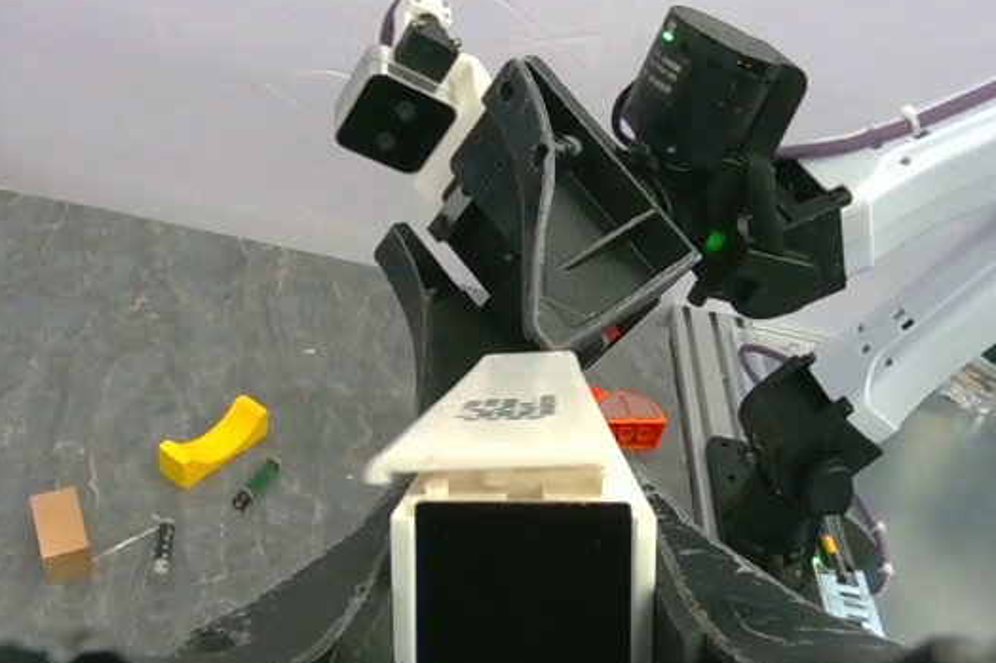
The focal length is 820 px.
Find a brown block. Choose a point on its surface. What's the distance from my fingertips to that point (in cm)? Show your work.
Where the fingertips would meet: at (526, 477), depth ~ 14.9 cm
Brown block: at (57, 510), depth ~ 48.9 cm
Forward = object depth - fingertip depth = 48.9 - 14.9 = 34.0 cm
Right of the fingertips ~ -28.6 cm
Down from the fingertips ~ 6.3 cm
Distance = sqrt(forward**2 + right**2 + down**2) = sqrt(34.0**2 + (-28.6)**2 + 6.3**2) = 44.9 cm
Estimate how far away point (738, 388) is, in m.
0.79
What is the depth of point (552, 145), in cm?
27.8
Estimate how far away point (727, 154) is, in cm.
36.1
